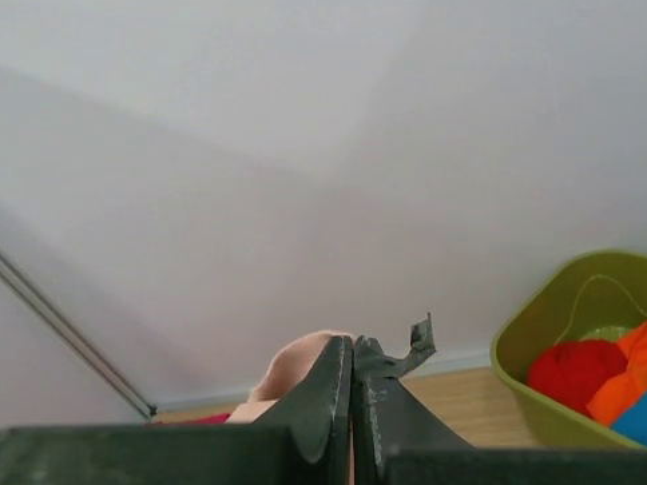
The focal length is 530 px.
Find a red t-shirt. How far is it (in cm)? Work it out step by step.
Position in the image: (579, 369)
Edge pixels: (551, 347), (601, 388)
Apparent span = √((601 − 551)² + (388 − 347)²) = 65 px
Real span ≈ 9.4 cm
Distance = focal length × real span ÷ apparent span = 530 × 9.4 ÷ 65 = 76.6 cm
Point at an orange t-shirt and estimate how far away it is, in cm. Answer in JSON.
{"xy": [642, 365], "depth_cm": 70.7}
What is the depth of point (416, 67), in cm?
61.8
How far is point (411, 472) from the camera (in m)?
0.034
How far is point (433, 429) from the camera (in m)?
0.083
